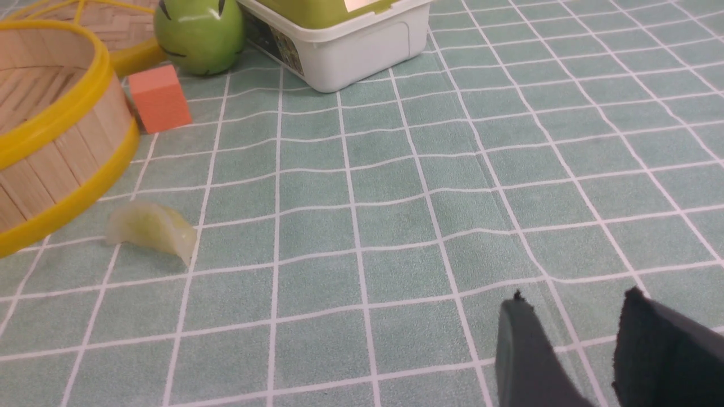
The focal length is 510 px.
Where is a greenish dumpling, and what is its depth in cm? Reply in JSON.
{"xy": [153, 229], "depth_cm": 30.1}
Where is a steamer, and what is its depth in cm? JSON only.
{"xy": [61, 153], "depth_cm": 32.1}
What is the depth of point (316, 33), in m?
0.393
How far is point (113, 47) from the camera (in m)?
0.480
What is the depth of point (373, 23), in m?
0.414
